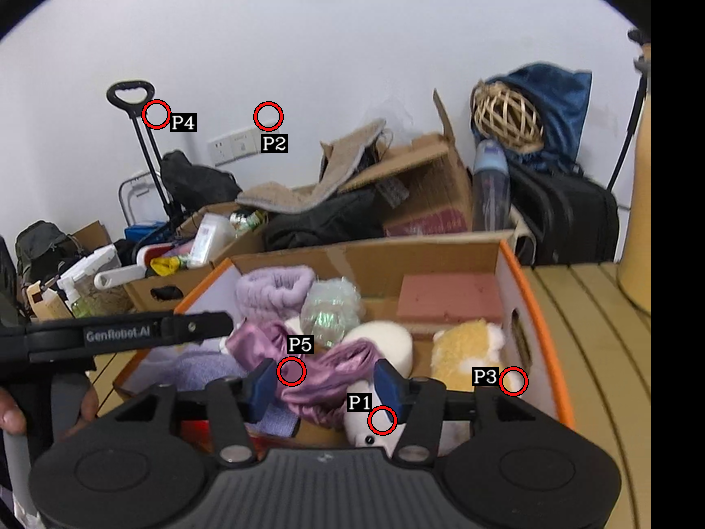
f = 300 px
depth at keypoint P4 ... 81.0 cm
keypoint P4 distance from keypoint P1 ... 115.0 cm
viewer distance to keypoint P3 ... 14.9 cm
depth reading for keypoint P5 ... 19.9 cm
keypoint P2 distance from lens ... 78.8 cm
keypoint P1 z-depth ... 15.6 cm
